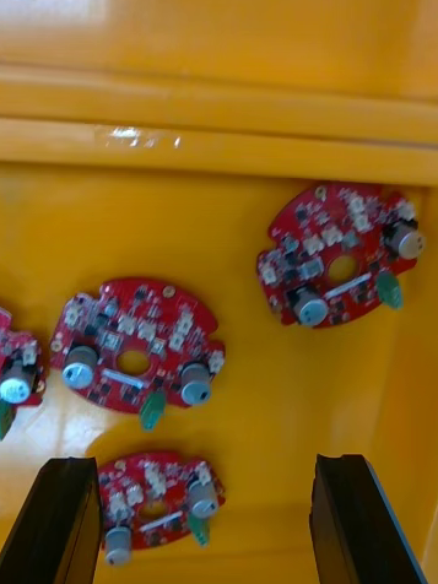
Which has more distance from the camera: the circuit board seen at [158, 503] or the yellow bin seen at [112, 215]?
That would be the circuit board.
Please report the distance between the lens and point [20, 200].
232 mm.
Ranking point [261, 161] and point [176, 540] by distance from the camera, which comes out farther?
Point [176, 540] is further away.
